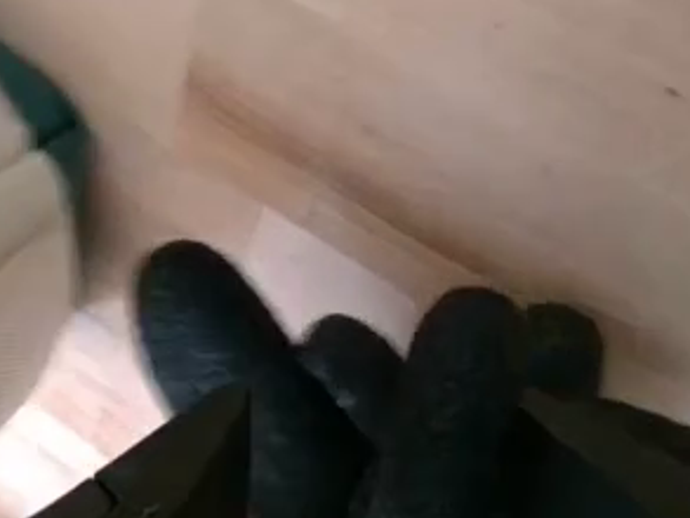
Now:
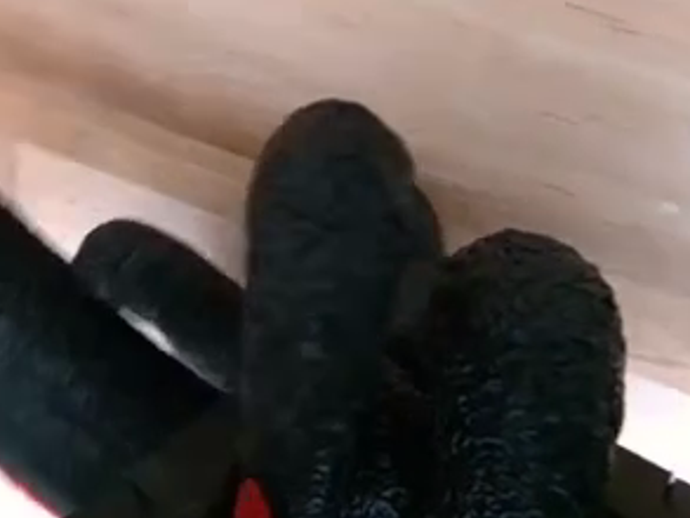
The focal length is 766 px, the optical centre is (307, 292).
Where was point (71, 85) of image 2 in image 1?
[317, 175]
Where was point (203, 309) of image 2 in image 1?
[393, 382]
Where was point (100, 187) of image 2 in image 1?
[319, 254]
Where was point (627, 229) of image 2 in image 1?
out of view
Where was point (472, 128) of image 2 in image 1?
[643, 278]
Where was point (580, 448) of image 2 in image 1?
on the gripper
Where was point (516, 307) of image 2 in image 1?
moved
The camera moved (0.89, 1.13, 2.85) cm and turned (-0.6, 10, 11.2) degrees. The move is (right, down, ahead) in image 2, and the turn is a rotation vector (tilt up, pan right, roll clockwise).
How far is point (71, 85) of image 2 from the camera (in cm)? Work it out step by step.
Same point in image 1: (317, 175)
Lens distortion: small
Corrected for the turn = (317, 175) rotated by (0.6, -10, -11.2) degrees = (159, 178)
Disparity in y = 178 − 85 = 93 px
Pixels from centre = 178 − 292 = -114 px
Depth = (focal length × move down − pixels from centre × move ahead) ÷ disparity = (766 × 1.13 − (-114) × 2.85) ÷ 93 = (865.58 − (-324.9)) ÷ 93 = 1190.48 ÷ 93 = 12.8 cm
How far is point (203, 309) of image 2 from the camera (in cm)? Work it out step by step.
Same point in image 1: (393, 382)
Lens distortion: small
Corrected for the turn = (393, 382) rotated by (0.6, -10, -11.2) degrees = (275, 368)
Disparity in x = 275 − 203 = 72 px
Pixels from centre = 275 − 307 = -32 px
Depth = (focal length × move right − pixels from centre × move ahead) ÷ disparity = (766 × 0.89 − (-32) × 2.85) ÷ 72 = (681.74 − (-91.2)) ÷ 72 = 772.94 ÷ 72 = 10.7 cm
